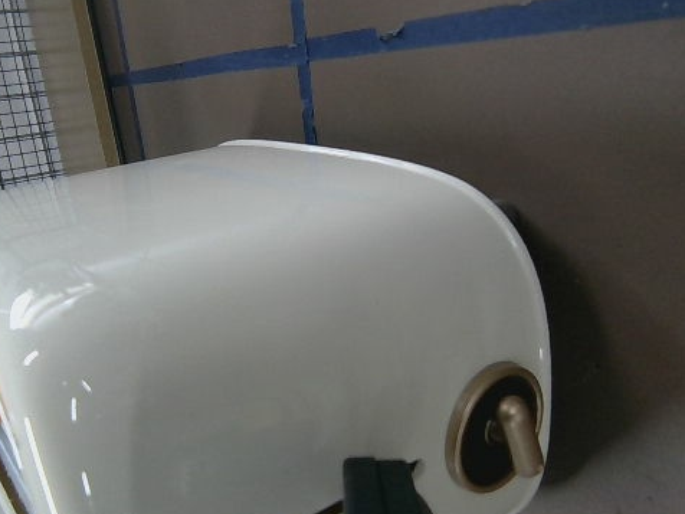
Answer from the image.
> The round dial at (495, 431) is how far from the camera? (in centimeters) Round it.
20 cm
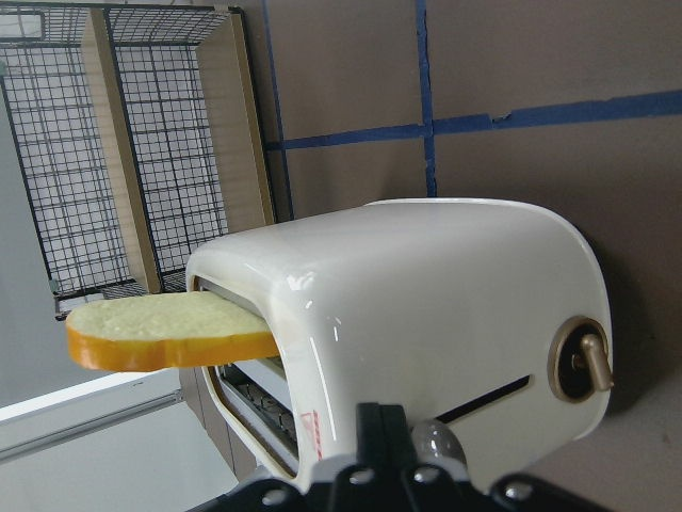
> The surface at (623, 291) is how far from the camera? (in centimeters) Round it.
25 cm
